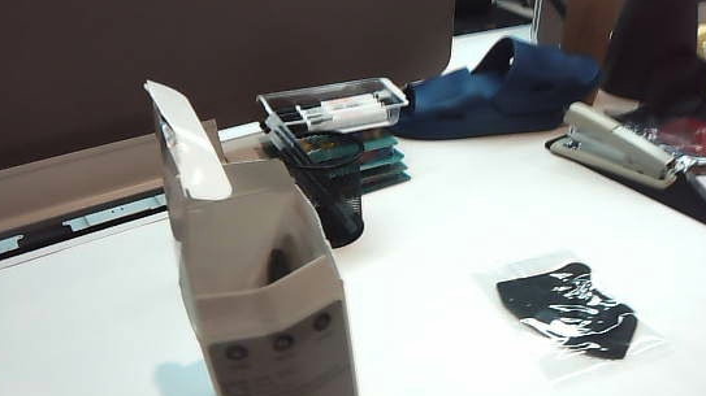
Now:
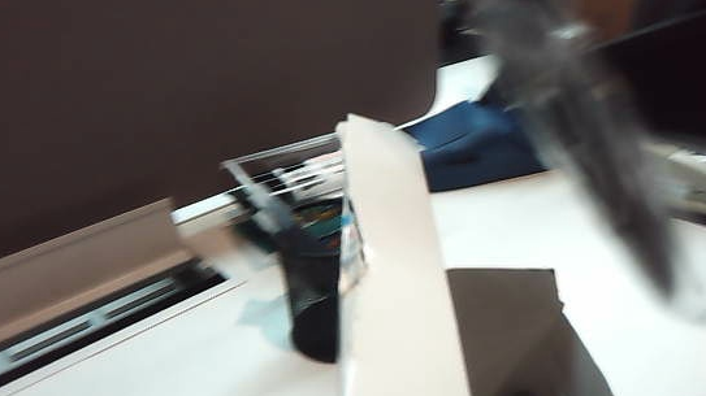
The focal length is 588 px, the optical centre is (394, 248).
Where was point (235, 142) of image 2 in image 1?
[270, 82]
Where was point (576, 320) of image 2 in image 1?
[498, 243]
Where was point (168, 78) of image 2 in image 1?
[221, 26]
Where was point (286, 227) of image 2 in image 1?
[288, 147]
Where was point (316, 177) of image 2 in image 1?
[323, 115]
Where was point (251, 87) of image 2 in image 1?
[286, 39]
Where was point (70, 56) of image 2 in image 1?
[150, 3]
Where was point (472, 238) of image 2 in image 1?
[443, 178]
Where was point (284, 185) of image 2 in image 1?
[299, 119]
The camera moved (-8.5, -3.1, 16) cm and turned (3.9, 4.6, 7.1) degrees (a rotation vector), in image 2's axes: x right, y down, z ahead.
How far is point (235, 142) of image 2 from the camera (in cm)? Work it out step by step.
Match in image 1: (270, 82)
Lens distortion: small
Corrected for the turn = (270, 82) rotated by (-3.9, -4.6, -7.1) degrees = (205, 141)
Parallax in x = 205 - 235 = -30 px
Pixels from centre = 205 - 394 = -189 px
Depth = (focal length * move right - pixels from centre * move ahead) / parallax = (588 * (-8.5) - (-189) * 16) / (-30) = (-4998 - (-3024)) / (-30) = -1974 / (-30) = 65.8 cm
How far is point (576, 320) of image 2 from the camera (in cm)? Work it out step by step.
Match in image 1: (498, 243)
Lens distortion: small
Corrected for the turn = (498, 243) rotated by (-3.9, -4.6, -7.1) degrees = (451, 273)
Parallax in x = 451 - 576 = -125 px
Pixels from centre = 451 - 394 = 57 px
Depth = (focal length * move right - pixels from centre * move ahead) / parallax = (588 * (-8.5) - 57 * 16) / (-125) = (-4998 - 912) / (-125) = -5910 / (-125) = 47.3 cm
